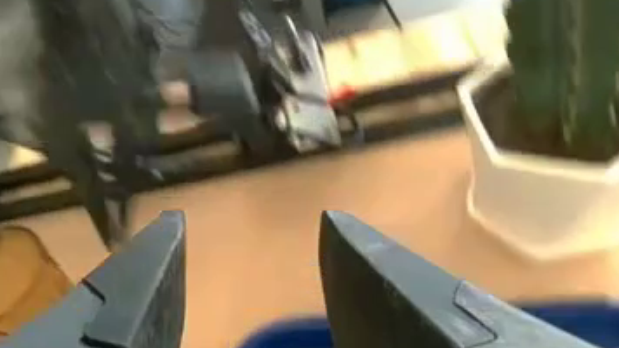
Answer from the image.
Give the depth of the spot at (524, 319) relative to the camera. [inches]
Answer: 2.8 inches
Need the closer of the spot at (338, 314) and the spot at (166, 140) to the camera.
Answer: the spot at (338, 314)
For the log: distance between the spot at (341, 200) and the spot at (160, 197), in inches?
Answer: 8.6 inches
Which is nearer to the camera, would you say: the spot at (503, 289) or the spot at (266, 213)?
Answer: the spot at (503, 289)
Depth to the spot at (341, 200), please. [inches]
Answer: 24.5 inches
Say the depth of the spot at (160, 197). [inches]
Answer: 26.3 inches
